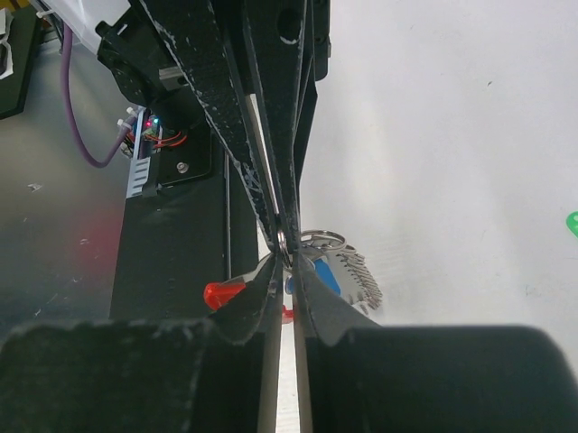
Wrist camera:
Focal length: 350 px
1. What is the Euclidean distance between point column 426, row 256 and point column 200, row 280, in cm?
22.0 cm or so.
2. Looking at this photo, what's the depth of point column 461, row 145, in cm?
The depth is 35.4 cm.
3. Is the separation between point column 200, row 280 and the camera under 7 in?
nope
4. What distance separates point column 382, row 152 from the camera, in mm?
373 mm from the camera.
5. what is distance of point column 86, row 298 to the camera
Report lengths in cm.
I'd say 38.2 cm.
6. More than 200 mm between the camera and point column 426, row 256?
yep
